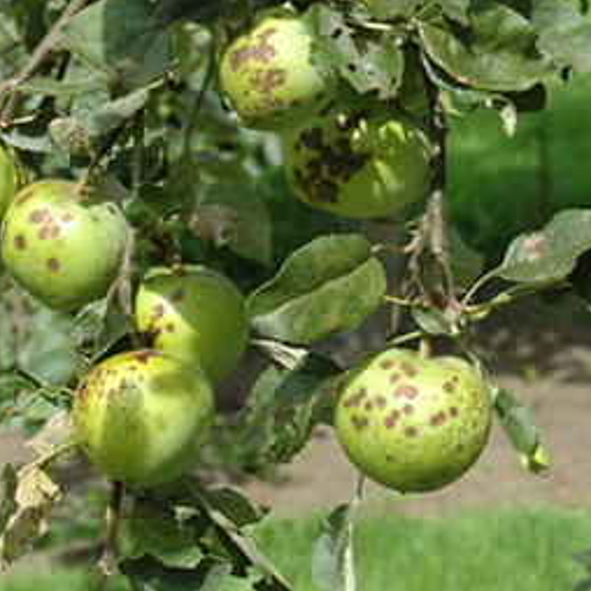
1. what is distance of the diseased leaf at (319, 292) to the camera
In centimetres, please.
108.2
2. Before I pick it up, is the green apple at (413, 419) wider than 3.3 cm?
Yep
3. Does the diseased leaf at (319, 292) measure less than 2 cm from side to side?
Nope
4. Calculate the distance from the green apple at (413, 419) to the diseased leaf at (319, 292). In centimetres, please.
6.7
